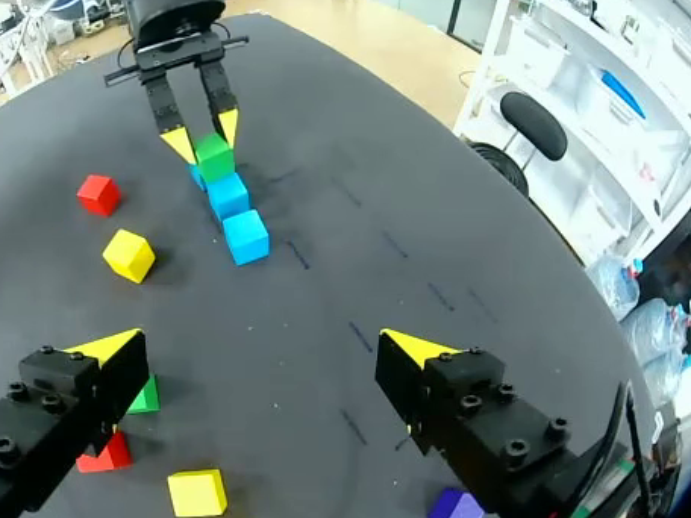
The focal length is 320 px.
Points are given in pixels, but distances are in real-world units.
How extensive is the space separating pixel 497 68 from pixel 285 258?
56.32 inches

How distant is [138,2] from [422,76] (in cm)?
239.0

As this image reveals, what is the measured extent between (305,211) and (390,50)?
259.4 centimetres

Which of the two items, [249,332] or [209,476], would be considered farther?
[249,332]

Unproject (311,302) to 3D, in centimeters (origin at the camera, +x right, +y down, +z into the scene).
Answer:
(-2.7, 3.5, 25.7)

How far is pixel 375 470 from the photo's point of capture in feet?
0.650

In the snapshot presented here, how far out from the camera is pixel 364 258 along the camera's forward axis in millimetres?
287

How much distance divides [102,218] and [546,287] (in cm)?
47.9

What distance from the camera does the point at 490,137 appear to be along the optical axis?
1.384 metres

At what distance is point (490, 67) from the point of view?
119.8 cm

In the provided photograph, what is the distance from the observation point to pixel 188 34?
19.0 centimetres

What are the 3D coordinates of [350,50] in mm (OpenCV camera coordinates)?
(119, -1602, 2126)

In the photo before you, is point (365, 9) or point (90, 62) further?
point (365, 9)

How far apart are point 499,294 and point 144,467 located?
33.7 centimetres

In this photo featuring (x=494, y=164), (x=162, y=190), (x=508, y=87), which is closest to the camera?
(x=162, y=190)

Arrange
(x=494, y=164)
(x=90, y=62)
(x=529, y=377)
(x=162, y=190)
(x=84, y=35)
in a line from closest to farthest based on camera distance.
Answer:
(x=529, y=377)
(x=162, y=190)
(x=90, y=62)
(x=494, y=164)
(x=84, y=35)

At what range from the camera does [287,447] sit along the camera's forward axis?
197mm

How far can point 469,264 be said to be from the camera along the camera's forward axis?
305mm

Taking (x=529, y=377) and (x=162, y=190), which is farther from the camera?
(x=162, y=190)

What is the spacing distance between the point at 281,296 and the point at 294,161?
15.9 cm

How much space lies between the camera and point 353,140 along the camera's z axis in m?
0.369

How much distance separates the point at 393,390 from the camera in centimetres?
10.1

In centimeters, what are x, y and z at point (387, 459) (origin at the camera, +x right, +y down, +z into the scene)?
(3.9, 14.9, 20.4)
